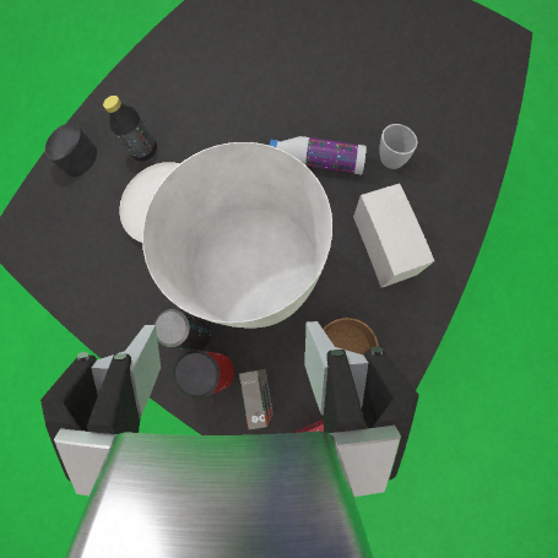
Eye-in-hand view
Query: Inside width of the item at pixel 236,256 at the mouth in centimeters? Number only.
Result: 23.4
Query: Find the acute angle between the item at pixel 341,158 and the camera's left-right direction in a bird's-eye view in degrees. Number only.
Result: 11
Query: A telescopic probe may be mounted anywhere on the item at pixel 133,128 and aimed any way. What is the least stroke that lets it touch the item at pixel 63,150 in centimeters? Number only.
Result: 8.9
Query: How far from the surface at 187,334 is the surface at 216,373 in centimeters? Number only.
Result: 6.6
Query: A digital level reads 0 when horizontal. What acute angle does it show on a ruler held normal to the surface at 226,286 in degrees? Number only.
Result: 90
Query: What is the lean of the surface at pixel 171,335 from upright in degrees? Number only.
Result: 90
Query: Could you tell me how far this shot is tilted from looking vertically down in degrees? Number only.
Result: 13
